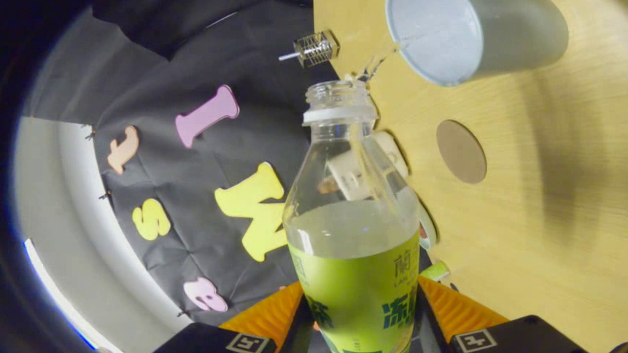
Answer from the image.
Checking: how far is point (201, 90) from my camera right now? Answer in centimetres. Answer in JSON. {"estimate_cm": 79.4}
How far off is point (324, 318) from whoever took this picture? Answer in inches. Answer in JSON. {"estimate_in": 3.4}
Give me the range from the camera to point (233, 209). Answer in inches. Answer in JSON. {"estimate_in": 33.1}
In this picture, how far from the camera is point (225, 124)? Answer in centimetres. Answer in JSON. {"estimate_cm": 79.9}
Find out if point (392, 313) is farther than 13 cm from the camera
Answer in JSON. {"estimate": false}
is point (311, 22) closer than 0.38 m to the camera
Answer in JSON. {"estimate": false}
